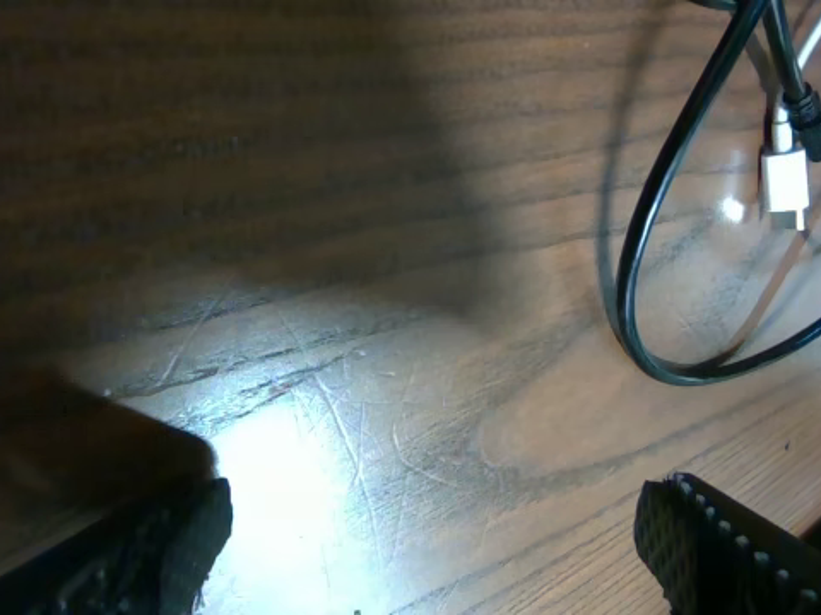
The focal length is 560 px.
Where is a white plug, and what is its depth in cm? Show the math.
Pixel: (784, 171)
Edges: (785, 110), (785, 212)
Span in the image = 212 - 110 = 102 px
Actual span ≈ 2.9 cm
Distance = focal length × actual span / span in the image = 560 × 2.9 / 102 = 15.9 cm
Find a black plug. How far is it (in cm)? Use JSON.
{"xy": [811, 122], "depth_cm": 14.6}
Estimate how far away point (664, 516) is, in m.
0.09
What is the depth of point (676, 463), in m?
0.19
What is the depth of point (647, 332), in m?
0.15
